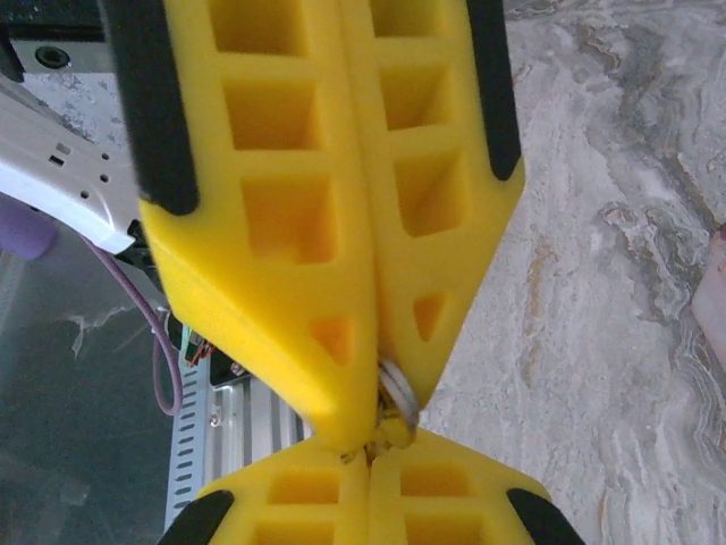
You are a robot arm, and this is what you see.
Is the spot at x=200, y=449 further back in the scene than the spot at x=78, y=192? Yes
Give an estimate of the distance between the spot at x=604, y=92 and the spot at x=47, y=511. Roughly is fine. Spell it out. Sixty-eight centimetres
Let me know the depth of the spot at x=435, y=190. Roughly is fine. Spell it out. Seven centimetres
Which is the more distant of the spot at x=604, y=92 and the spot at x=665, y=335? The spot at x=604, y=92
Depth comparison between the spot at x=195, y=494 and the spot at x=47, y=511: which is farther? The spot at x=47, y=511
